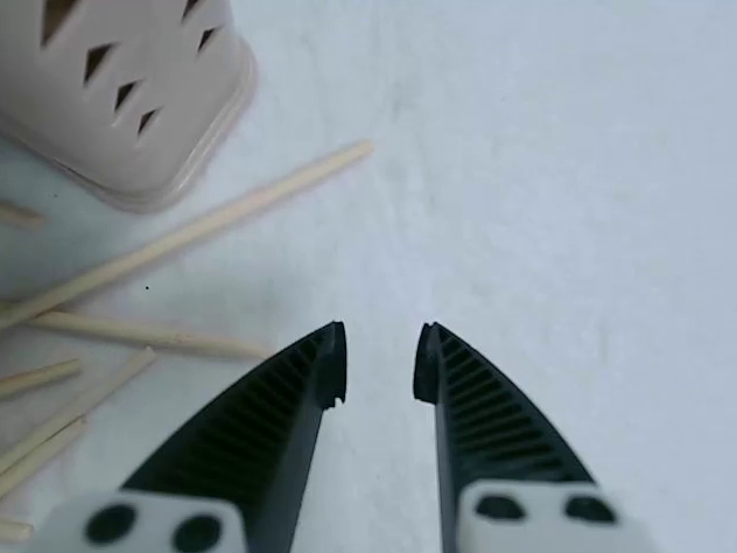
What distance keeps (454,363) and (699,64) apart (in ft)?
0.606

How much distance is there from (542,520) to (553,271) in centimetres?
13.8

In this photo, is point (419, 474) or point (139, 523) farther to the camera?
point (419, 474)

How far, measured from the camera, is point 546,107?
205 millimetres

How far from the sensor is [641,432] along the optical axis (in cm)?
19.7

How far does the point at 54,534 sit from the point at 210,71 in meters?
0.130

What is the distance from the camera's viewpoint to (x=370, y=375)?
18.8cm

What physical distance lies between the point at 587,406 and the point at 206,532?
6.37 inches

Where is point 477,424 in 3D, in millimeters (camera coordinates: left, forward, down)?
(-20, 97, 27)

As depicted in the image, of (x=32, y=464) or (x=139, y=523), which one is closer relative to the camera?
(x=139, y=523)

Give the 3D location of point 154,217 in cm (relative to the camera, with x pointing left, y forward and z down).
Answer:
(7.4, 18.5, -2.0)

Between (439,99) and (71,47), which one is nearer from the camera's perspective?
(71,47)

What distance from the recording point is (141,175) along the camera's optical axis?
16.0 centimetres

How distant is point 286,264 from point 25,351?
0.089 meters

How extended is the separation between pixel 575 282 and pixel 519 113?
0.069 m

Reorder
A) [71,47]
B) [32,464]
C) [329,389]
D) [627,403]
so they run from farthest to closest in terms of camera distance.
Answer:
1. [627,403]
2. [32,464]
3. [329,389]
4. [71,47]

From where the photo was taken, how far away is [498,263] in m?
0.197

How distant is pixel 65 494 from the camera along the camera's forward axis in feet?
0.567

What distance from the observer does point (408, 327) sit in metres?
0.191

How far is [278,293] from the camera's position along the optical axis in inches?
7.36

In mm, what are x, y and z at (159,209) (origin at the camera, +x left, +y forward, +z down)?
(73, 185, -23)

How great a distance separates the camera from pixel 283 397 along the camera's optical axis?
0.106 m

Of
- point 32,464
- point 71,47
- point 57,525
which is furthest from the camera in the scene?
point 32,464
